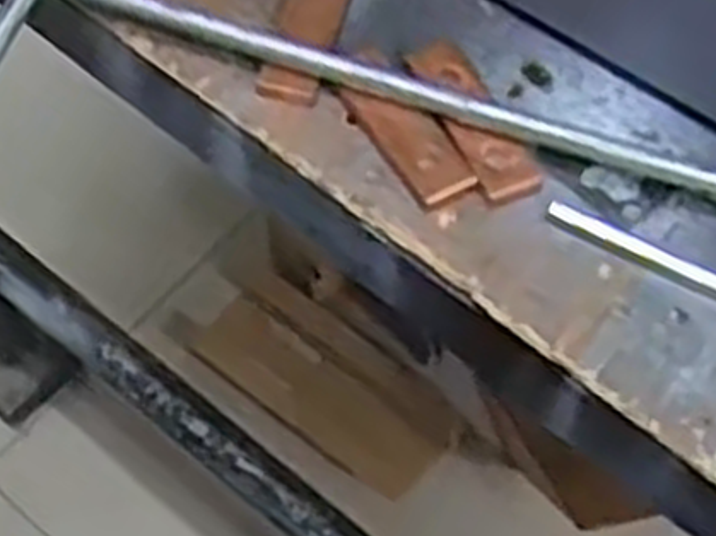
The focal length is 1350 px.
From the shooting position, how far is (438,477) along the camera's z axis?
1.04m

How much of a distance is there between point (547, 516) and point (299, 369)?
22.4cm

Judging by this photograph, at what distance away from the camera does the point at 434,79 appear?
42.5cm

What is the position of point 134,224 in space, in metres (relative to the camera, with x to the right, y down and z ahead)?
(-0.179, -0.035, 1.070)

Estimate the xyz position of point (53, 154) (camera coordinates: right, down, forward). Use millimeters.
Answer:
(-230, -86, 1015)

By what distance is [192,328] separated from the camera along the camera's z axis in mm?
1123

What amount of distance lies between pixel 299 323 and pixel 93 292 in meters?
0.17

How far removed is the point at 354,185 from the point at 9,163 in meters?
0.64

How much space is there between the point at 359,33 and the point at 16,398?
661 mm

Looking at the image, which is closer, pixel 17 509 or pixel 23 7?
pixel 23 7

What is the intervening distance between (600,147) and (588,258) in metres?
0.04

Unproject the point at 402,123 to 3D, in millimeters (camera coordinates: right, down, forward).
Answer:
(14, -45, 421)

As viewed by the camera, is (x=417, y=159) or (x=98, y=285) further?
(x=98, y=285)

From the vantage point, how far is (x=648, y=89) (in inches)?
17.42

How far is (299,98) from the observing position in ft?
1.39

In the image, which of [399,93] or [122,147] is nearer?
[399,93]

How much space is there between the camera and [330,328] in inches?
41.78

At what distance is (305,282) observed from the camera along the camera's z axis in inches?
41.64

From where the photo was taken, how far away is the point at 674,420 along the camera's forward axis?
38.1 cm

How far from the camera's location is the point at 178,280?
3.629 ft
